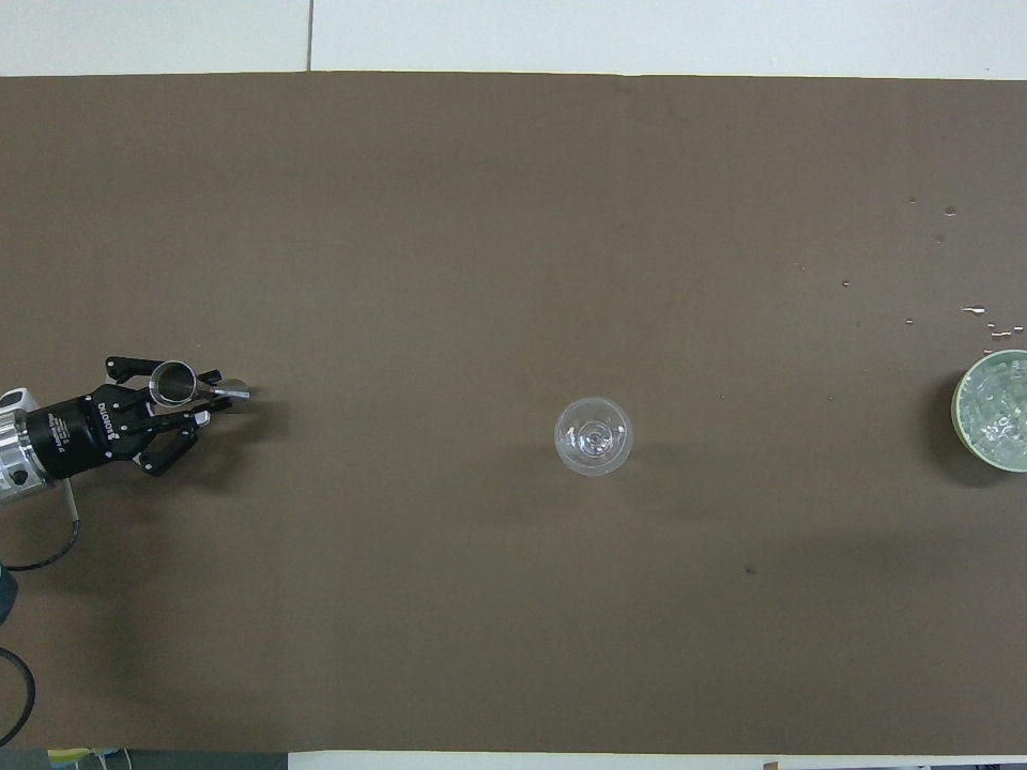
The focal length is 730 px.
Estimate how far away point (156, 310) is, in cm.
87.4
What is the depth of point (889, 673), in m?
0.818
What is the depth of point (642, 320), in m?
0.867
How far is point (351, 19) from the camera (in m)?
0.912
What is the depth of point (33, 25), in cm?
92.0
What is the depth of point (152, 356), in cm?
85.8
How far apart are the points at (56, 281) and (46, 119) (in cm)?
20.8
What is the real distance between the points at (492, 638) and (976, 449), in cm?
58.2
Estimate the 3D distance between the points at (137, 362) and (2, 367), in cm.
23.3
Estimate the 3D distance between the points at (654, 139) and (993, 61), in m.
0.434
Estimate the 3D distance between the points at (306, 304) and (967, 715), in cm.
89.2
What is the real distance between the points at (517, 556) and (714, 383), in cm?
30.3
